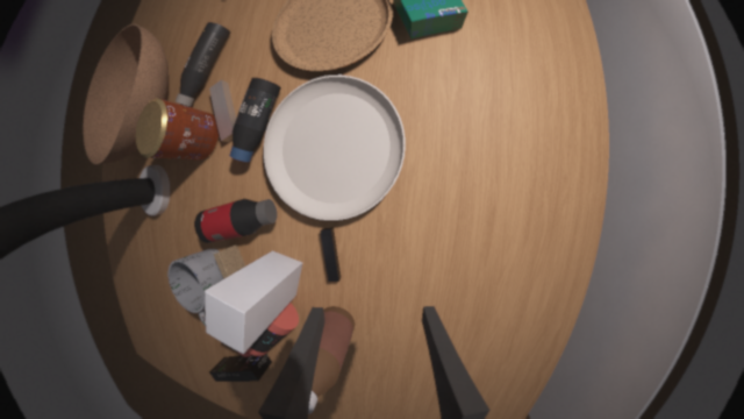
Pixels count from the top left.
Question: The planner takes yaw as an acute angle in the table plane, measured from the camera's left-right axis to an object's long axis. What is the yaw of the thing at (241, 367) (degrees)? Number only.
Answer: 24

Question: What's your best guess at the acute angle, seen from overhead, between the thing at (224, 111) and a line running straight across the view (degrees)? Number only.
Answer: 69

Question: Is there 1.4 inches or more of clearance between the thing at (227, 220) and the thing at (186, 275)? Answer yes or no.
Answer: no

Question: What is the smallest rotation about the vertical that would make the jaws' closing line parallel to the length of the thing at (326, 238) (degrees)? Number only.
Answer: 84

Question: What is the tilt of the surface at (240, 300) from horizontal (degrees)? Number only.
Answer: 90

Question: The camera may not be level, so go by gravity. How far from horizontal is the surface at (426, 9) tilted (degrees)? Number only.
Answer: 0

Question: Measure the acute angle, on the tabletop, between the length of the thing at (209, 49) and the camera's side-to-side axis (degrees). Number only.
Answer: 65

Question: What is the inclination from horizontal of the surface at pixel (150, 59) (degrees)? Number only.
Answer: 84

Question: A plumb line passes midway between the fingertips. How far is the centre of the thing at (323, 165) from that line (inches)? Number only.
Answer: 5.3

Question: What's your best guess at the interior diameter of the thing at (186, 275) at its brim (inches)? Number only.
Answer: 2.9

